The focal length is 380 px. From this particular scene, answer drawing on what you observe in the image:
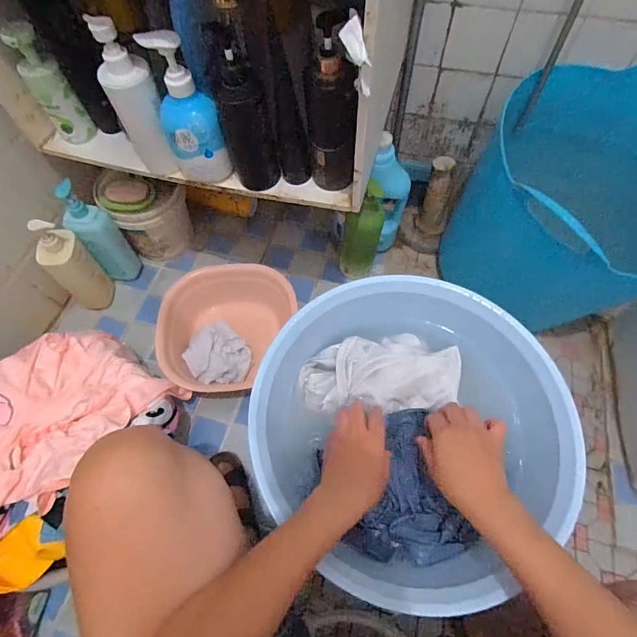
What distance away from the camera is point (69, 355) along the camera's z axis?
0.66 meters

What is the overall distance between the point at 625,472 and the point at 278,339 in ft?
2.38

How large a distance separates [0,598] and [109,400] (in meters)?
0.29

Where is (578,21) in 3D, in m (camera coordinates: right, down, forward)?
(0.463, -0.528, 0.671)

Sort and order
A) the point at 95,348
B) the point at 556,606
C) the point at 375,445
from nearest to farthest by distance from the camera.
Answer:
the point at 556,606
the point at 375,445
the point at 95,348

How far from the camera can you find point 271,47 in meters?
0.47

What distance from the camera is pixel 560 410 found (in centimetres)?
47.0

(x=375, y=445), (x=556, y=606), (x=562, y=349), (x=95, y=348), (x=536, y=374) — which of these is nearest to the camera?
(x=556, y=606)

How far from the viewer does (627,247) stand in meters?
0.73

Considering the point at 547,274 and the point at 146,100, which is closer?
the point at 146,100

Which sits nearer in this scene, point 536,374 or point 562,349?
point 536,374

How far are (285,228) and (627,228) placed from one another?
736mm

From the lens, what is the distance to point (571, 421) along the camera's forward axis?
0.46 m

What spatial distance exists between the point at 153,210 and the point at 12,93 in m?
0.27

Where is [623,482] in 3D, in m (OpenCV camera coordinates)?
(0.578, 0.311, 0.715)

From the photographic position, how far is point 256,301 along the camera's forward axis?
88.8 centimetres

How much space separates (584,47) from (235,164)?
0.68 m

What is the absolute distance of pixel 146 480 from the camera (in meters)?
0.33

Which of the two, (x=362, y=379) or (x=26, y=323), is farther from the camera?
(x=26, y=323)

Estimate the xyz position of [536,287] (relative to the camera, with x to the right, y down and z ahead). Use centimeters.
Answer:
(47.4, -6.8, 82.1)

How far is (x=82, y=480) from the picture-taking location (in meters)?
0.32

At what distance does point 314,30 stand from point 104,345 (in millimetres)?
595

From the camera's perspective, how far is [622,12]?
64.2cm
